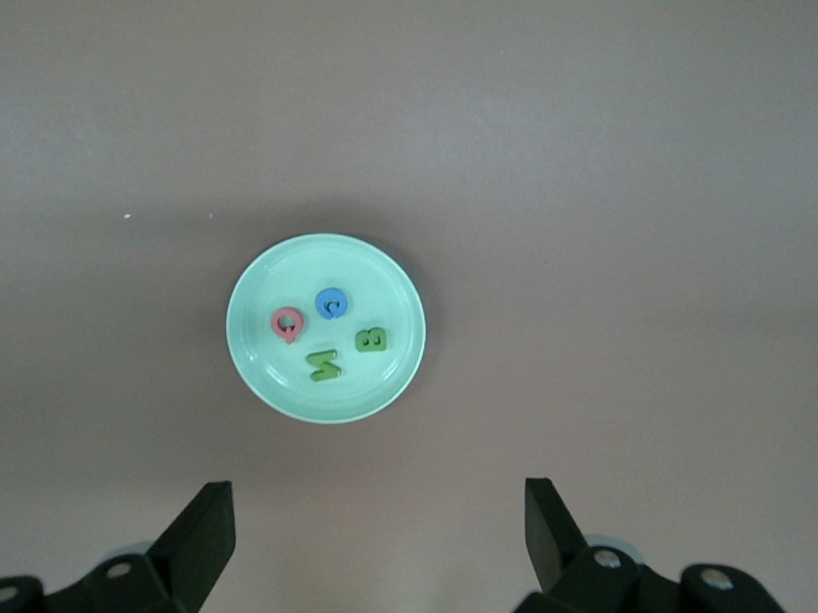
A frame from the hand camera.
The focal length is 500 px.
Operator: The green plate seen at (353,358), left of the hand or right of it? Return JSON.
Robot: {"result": "left"}
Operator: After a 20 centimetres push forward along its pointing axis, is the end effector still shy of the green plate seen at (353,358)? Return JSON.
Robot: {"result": true}
